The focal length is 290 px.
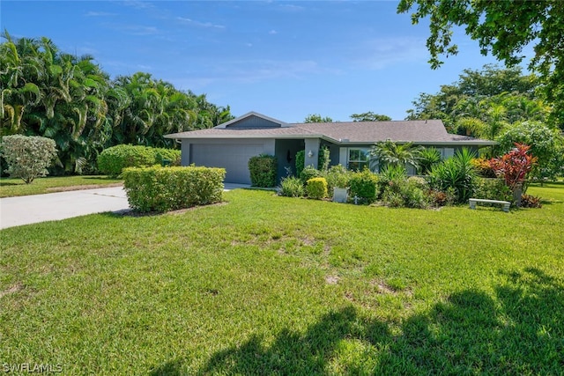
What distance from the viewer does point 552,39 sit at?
4.14 metres

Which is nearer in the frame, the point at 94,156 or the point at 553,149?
the point at 553,149

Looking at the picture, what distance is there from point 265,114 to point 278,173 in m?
4.29

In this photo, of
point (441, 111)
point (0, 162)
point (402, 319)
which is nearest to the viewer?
point (402, 319)

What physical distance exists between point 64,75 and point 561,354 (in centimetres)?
2241

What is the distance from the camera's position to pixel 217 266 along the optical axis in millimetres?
4234

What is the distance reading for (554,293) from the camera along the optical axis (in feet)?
11.9

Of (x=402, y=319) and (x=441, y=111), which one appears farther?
(x=441, y=111)

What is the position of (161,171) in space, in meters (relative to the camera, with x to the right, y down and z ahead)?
(-3.10, -0.43, 7.54)

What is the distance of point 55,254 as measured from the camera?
15.0 ft

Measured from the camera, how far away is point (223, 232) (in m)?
5.85

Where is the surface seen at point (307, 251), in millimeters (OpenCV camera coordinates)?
(427, 1080, 4984)

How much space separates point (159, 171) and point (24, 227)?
113 inches

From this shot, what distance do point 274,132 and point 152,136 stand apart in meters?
12.6

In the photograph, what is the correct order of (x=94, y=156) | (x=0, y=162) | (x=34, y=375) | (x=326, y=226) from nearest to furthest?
(x=34, y=375), (x=326, y=226), (x=0, y=162), (x=94, y=156)

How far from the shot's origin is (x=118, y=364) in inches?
90.8

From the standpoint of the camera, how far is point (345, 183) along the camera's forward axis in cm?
1120

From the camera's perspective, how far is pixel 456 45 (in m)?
4.86

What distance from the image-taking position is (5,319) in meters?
2.91

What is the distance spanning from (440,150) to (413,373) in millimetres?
15854

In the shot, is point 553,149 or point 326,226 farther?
point 553,149

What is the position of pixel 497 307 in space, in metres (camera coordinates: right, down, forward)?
(2.38, 1.33, 3.24)

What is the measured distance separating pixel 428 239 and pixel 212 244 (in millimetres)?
4136
